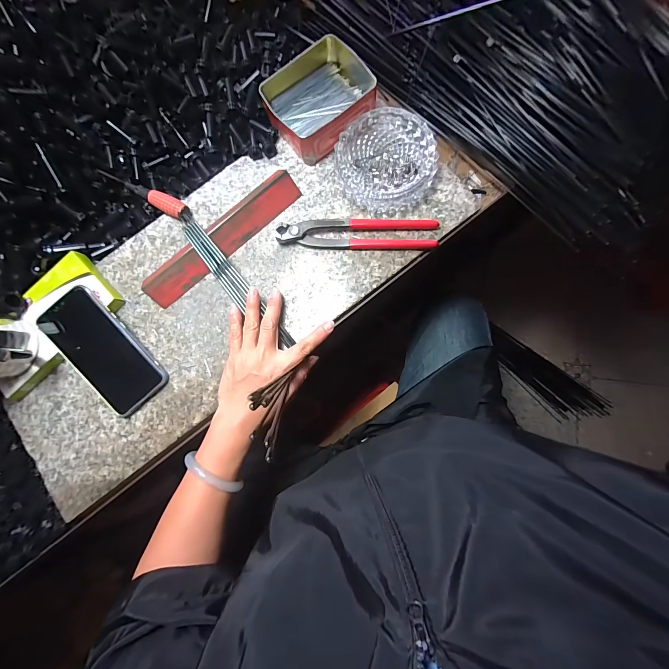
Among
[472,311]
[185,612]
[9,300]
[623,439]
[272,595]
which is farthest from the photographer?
[623,439]

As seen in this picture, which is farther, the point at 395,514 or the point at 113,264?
the point at 113,264

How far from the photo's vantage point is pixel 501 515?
0.226 meters

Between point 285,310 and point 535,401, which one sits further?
point 535,401

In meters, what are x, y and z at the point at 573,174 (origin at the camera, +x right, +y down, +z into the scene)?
(0.275, -0.184, 0.367)

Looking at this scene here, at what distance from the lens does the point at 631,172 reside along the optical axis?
357 mm

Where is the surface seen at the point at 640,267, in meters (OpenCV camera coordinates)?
(0.835, -0.182, 0.871)

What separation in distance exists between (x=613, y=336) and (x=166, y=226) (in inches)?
48.86

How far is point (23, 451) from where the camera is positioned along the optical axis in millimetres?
408

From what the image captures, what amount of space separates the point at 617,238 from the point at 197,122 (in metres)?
1.084

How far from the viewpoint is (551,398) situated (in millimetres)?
1097

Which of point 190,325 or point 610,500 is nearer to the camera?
point 610,500

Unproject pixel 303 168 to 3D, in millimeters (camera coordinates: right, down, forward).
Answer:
(-42, -221, 425)

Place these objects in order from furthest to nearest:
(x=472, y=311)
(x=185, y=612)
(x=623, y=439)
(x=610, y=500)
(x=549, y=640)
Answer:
(x=623, y=439), (x=472, y=311), (x=185, y=612), (x=610, y=500), (x=549, y=640)

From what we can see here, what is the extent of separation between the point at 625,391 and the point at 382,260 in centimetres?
107.4

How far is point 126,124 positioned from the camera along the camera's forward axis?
1.370ft

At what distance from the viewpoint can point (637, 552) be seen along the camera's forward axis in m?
0.174

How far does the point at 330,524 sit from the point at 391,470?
0.101m

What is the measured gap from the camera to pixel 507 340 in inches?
43.67

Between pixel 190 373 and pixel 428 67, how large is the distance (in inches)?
19.24

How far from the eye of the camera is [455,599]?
7.54 inches

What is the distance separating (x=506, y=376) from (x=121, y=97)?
1.217 m

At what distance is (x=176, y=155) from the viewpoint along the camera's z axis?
44.6 centimetres
